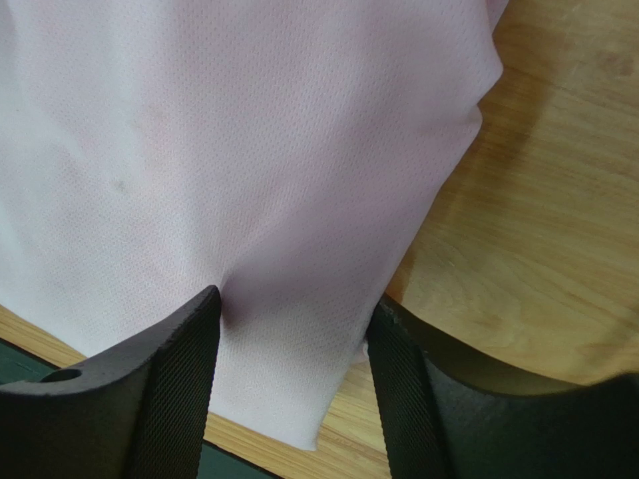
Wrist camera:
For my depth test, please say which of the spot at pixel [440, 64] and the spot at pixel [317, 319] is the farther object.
The spot at pixel [317, 319]

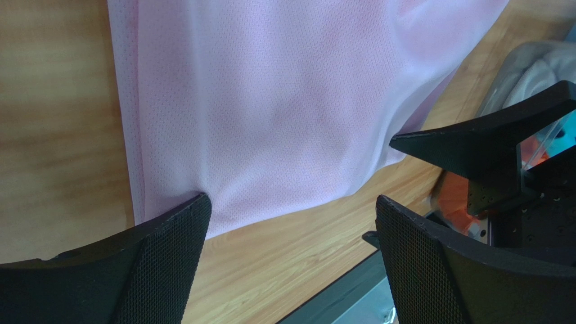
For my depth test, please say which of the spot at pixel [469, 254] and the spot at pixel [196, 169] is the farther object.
The spot at pixel [196, 169]

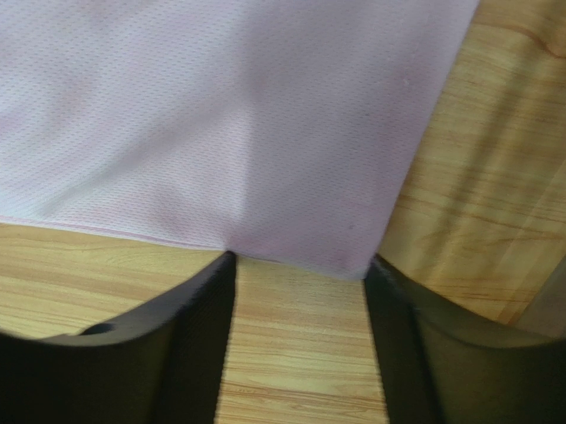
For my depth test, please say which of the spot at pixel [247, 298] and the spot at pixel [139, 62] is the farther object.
The spot at pixel [247, 298]

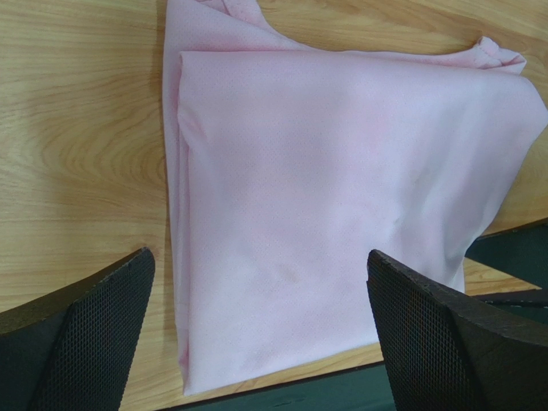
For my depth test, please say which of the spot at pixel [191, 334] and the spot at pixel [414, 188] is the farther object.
The spot at pixel [414, 188]

